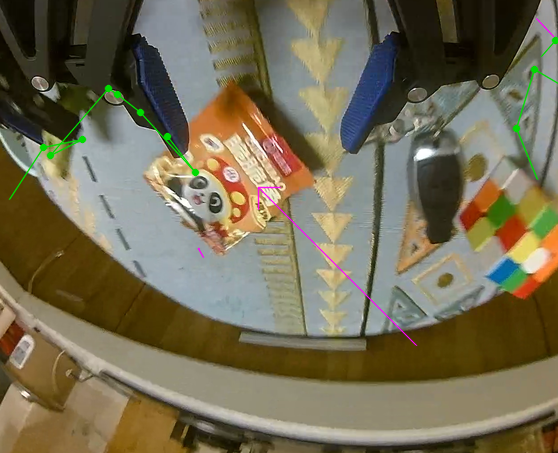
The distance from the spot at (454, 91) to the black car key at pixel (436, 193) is 6.0 cm.
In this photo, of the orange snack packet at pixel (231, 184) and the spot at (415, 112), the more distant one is the orange snack packet at pixel (231, 184).
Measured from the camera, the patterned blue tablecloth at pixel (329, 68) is 12.4 cm away.
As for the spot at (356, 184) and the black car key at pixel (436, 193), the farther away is the spot at (356, 184).
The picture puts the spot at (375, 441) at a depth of 20.7 cm.
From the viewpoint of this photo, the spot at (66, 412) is 72.3 cm away.
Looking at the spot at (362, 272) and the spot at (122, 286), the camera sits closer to the spot at (362, 272).
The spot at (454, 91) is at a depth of 11.4 cm.
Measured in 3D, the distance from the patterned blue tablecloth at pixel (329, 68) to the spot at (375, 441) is 32.5 cm.
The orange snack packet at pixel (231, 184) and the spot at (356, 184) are 7.7 cm apart.
